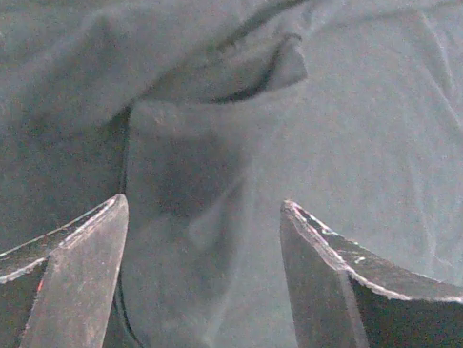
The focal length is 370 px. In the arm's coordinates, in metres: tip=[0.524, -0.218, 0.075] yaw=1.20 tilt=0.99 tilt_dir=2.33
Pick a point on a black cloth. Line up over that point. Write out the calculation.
Black cloth: at (215, 80)
Spot straight below the gripper: (152, 195)
Error right in the image ≈ 0.033 m
Error up in the image ≈ 0.061 m
Image right, in the arm's axes = (cos(yaw), sin(yaw)) = (cos(1.20), sin(1.20)) = (0.362, 0.932)
Image up, in the arm's axes = (-sin(yaw), cos(yaw)) = (-0.932, 0.362)
Move = error right · image right + error up · image up = 0.033 · (0.362, 0.932) + 0.061 · (-0.932, 0.362) = (-0.045, 0.053) m
Target = tip + move = (0.524, -0.218) + (-0.045, 0.053) = (0.479, -0.165) m
Length of the move = √((-0.045)² + 0.053²) = 0.070 m
Lined up to begin with (within 0.02 m)? 0.070 ≥ 0.02, so no
